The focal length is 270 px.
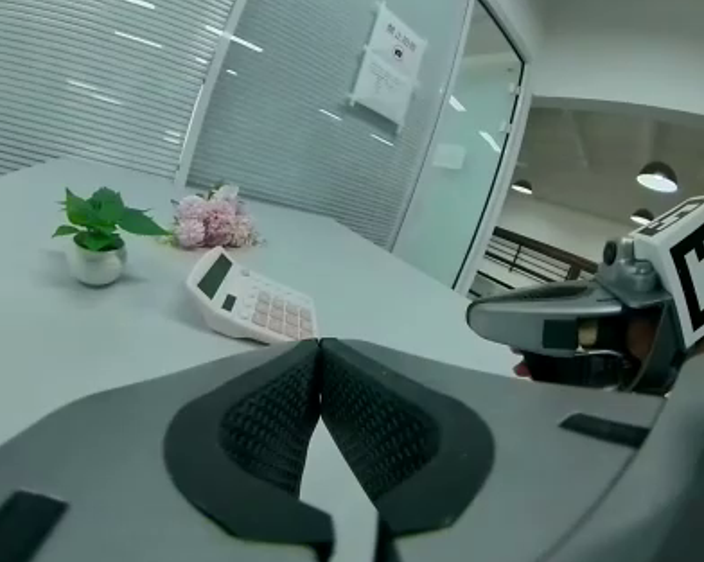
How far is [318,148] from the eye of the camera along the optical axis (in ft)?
3.296

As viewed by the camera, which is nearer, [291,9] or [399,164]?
[291,9]

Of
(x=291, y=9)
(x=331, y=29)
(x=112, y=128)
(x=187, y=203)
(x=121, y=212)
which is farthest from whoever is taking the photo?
(x=331, y=29)

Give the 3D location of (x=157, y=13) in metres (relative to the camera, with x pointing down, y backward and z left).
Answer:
(-0.783, -0.429, 0.586)

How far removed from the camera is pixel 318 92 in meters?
0.880

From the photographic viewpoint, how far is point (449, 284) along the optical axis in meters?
2.323

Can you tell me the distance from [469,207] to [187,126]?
1.991 m

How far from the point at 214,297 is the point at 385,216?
125.2cm

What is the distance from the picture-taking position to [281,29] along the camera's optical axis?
673mm

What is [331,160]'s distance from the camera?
3.499ft

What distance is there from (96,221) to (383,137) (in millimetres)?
1225

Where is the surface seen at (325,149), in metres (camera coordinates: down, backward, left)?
(-0.539, -1.026, 0.101)

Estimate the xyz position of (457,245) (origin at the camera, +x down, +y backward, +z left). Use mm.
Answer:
(-263, -2133, -844)

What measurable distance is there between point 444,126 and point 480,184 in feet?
2.557

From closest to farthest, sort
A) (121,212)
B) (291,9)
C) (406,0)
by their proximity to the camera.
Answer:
(121,212) → (291,9) → (406,0)

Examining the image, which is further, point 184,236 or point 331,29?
point 331,29

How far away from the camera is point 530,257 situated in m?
3.402

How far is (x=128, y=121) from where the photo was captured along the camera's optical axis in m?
0.566

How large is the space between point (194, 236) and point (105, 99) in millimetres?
682

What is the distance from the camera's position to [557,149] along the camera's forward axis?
159.17 inches

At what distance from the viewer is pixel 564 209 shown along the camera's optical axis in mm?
4577

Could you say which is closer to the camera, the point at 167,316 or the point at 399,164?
the point at 167,316

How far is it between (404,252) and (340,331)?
1410 mm
